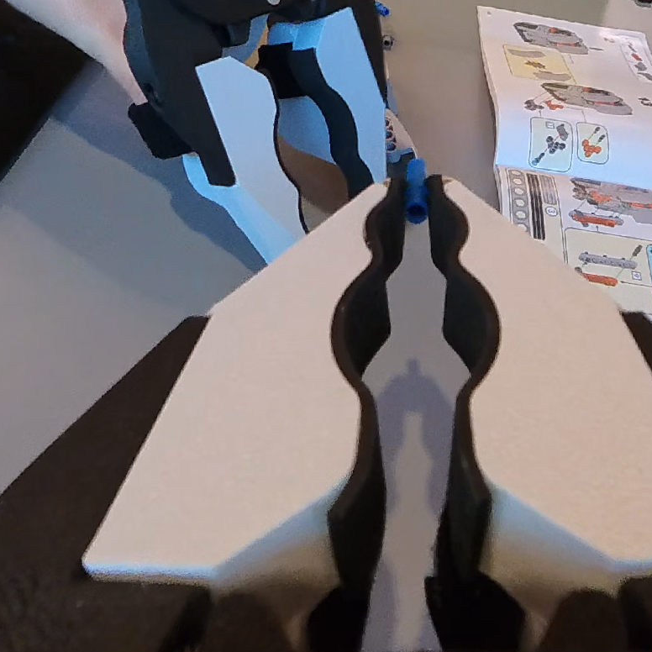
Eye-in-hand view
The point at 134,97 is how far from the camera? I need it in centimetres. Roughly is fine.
Looks like 25 cm.
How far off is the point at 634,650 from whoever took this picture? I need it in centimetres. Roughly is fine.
The point at 634,650 sits about 6 cm away.
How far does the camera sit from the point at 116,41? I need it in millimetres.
239 mm.
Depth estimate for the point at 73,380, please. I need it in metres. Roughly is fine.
Approximately 0.25 m.
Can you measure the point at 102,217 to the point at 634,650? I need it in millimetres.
Roughly 279 mm.
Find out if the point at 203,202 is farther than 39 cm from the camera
No
